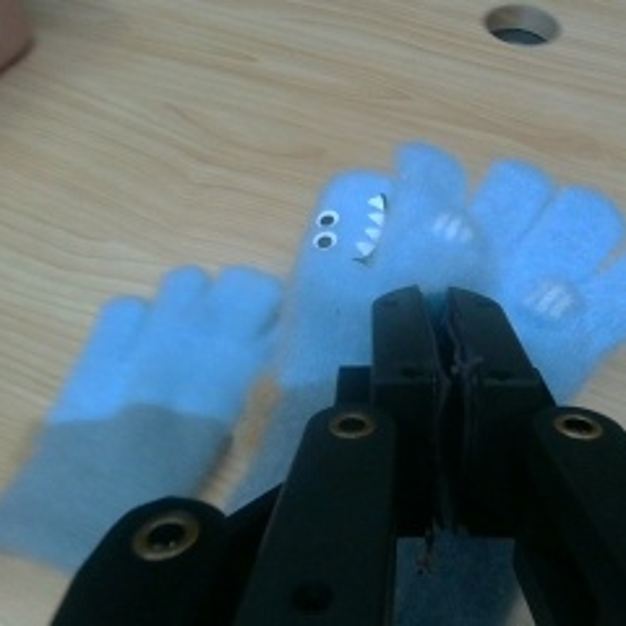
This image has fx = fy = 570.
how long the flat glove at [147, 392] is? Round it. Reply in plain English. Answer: Around 13 cm long.
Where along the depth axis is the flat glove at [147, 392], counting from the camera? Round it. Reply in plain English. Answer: The depth is 21 cm.
